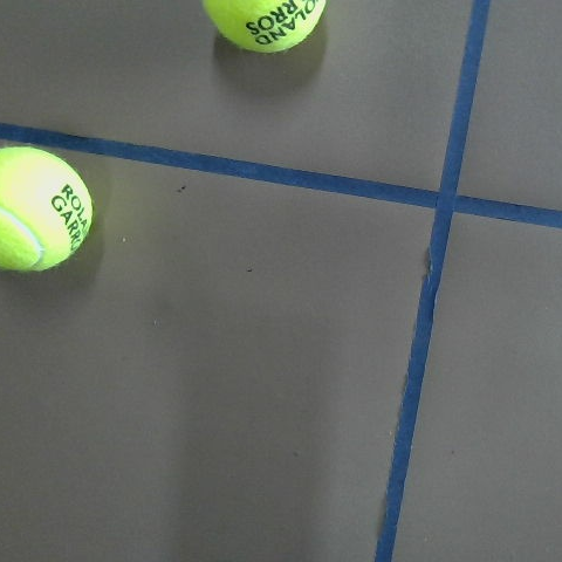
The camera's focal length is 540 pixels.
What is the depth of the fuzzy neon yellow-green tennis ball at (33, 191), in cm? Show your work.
Real span ≈ 6.6 cm
Endpoints: (33, 148), (33, 269)
Span in pixels = 269 − 148 = 121 px
Distance = focal length × real span ÷ span in pixels = 540 × 6.6 ÷ 121 = 29.5 cm
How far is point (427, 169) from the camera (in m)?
0.32
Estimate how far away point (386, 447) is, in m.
0.33
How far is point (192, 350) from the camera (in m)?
0.33
